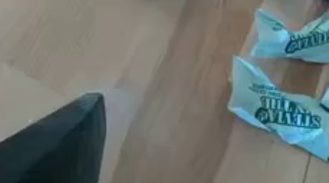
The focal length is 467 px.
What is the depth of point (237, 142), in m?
0.210
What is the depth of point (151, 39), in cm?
21.9
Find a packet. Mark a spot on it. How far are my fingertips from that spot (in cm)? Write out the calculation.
Where the fingertips would meet: at (236, 122), depth ≈ 11.0 cm
Packet: at (283, 111), depth ≈ 22.0 cm
Ahead = object depth - fingertip depth = 22.0 - 11.0 = 11.0 cm
Right of the fingertips ≈ 3.3 cm
Down from the fingertips ≈ 1.5 cm
Distance = sqrt(ahead^2 + right^2 + down^2) = sqrt(11.0^2 + 3.3^2 + 1.5^2) = 11.6 cm
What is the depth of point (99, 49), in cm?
20.8
